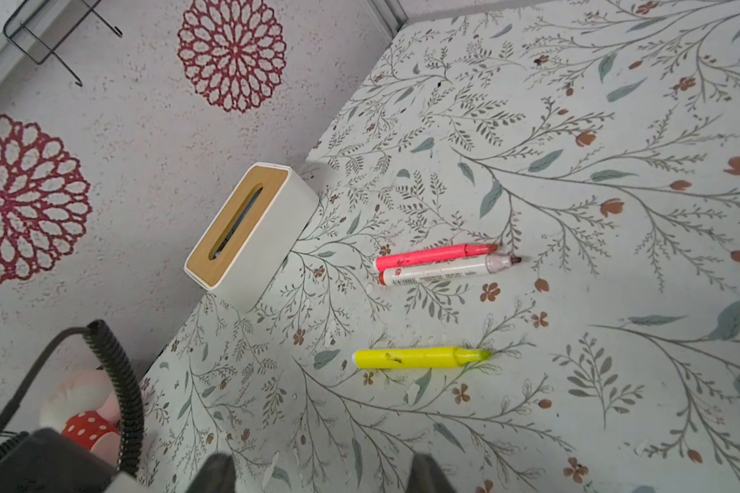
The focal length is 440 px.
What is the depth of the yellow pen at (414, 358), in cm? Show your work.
True size ~ 11.5 cm
Edges: (353, 359), (489, 357)
Apparent size = sqrt((489 - 353)**2 + (359 - 357)**2) = 136 px
Distance = focal length * true size / apparent size = 440 * 11.5 / 136 = 37.2 cm
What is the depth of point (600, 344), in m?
0.28
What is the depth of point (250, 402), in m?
0.47
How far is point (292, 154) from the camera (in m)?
0.76
